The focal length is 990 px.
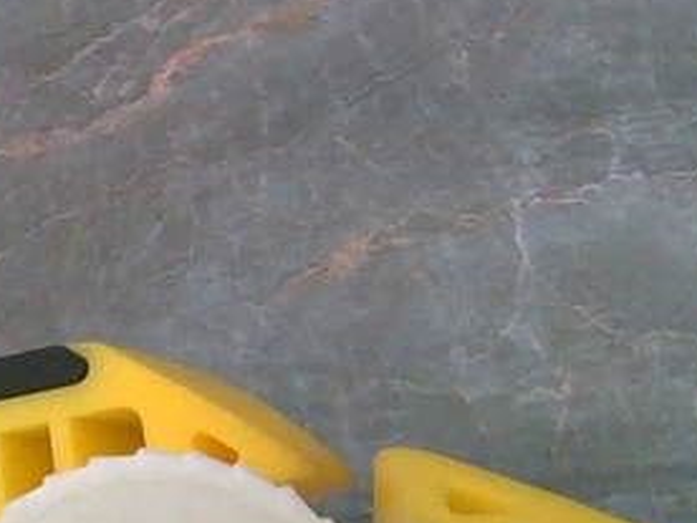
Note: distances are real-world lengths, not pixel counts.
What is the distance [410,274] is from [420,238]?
0.50 inches

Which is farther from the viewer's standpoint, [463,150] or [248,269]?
[248,269]

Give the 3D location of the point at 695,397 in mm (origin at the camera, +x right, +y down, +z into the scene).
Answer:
(100, 39, 317)

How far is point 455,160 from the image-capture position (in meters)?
0.353

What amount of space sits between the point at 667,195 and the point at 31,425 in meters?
0.243

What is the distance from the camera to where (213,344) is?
37.8 cm

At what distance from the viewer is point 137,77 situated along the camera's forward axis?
1.340 ft

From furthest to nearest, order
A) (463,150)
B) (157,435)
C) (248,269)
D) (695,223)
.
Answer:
(248,269) → (463,150) → (695,223) → (157,435)

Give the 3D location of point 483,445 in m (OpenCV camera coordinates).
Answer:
(0.041, 0.058, 0.337)

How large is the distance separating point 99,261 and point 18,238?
0.046 meters

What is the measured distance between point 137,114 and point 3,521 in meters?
0.342

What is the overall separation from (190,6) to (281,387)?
0.162 meters

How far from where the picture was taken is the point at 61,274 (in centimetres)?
40.8

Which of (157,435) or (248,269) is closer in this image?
(157,435)

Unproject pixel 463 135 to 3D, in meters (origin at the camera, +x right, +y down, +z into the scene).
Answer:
(0.039, -0.045, 0.353)

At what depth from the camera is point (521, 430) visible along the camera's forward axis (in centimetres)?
33.4

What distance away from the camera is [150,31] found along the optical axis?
16.14 inches

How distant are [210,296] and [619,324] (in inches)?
5.73

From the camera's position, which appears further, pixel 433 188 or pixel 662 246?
pixel 433 188

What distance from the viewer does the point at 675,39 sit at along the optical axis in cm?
33.2

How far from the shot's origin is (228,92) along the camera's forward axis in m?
0.391

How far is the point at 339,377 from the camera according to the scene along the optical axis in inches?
14.08

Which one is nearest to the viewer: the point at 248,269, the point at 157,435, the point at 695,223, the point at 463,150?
the point at 157,435
